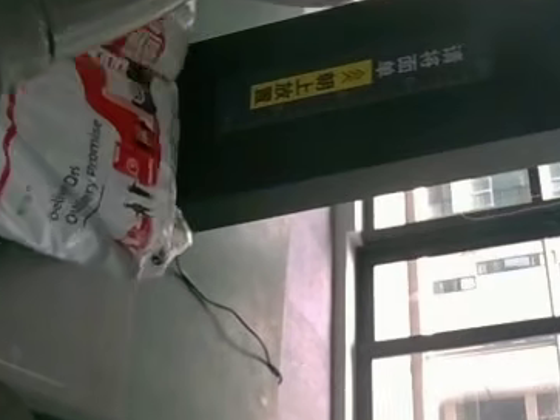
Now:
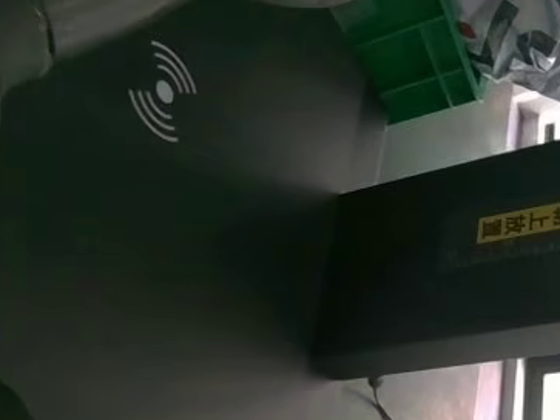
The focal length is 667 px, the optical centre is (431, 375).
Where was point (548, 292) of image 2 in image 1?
[312, 151]
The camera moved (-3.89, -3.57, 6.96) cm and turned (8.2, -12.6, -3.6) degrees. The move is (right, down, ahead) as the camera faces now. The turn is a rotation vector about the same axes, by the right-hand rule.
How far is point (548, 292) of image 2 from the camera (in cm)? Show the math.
In image 1: (312, 151)
Lens distortion: small
With the camera's turn undone = (312, 151) rotated by (-8.2, 12.6, 3.6) degrees = (472, 253)
Parallax in x = 472 - 548 = -76 px
Pixels from centre = 472 - 431 = 41 px
Depth = (focal length * move right - pixels from centre * move ahead) / parallax = (667 * (-3.89) - 41 * 6.96) / (-76) = (-2594.63 - 285.36) / (-76) = -2879.99 / (-76) = 37.9 cm
